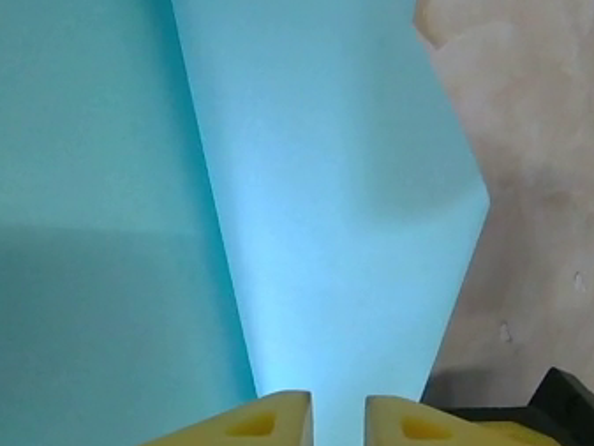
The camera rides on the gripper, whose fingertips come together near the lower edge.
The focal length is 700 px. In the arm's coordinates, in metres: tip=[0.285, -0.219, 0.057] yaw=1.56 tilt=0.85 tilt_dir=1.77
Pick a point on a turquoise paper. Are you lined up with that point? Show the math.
Turquoise paper: pixel (187, 203)
Where the gripper would land if lowered vertically: (156, 321)
Offset right in the image ≈ 0.006 m
Offset up in the image ≈ 0.021 m
Image right, in the arm's axes = (cos(yaw), sin(yaw)) = (cos(1.56), sin(1.56)) = (0.011, 1.000)
Image up, in the arm's axes = (-sin(yaw), cos(yaw)) = (-1.000, 0.011)
Move = offset right · image right + offset up · image up = 0.006 · (0.011, 1.000) + 0.021 · (-1.000, 0.011) = (-0.021, 0.006) m
Target = tip + move = (0.285, -0.219) + (-0.021, 0.006) = (0.264, -0.213) m
Length of the move = √((-0.021)² + 0.006²) = 0.022 m
Lined up (within 0.02 m)? 0.022 ≥ 0.02, so no
